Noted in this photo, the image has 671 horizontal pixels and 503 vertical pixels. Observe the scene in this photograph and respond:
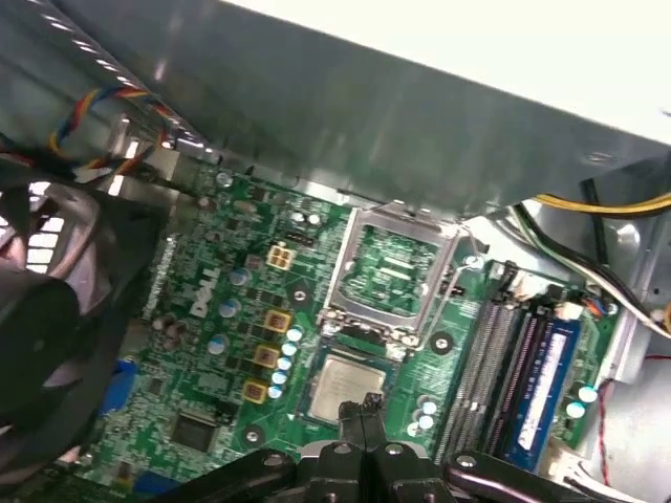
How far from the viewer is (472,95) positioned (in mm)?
75

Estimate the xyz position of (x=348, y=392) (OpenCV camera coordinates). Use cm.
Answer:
(0.7, 6.6, 20.4)

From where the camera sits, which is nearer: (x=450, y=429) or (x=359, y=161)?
(x=359, y=161)

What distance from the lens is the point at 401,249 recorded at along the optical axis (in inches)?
8.29

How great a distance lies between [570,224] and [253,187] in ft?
0.552

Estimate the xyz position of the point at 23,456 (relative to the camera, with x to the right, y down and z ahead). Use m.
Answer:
(-0.098, 0.063, 0.130)

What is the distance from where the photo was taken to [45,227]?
152 mm

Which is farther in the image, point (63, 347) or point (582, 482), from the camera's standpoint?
point (582, 482)

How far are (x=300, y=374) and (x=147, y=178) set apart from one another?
117 mm

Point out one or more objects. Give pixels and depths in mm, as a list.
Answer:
- small pale silver-grey square cpu [345,387]: 204 mm

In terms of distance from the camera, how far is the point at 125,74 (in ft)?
0.436

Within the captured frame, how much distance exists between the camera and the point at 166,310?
21.2 centimetres

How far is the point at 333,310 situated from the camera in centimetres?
20.8

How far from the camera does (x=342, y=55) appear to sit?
0.076 metres

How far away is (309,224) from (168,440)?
0.132m

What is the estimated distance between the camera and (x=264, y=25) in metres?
0.075
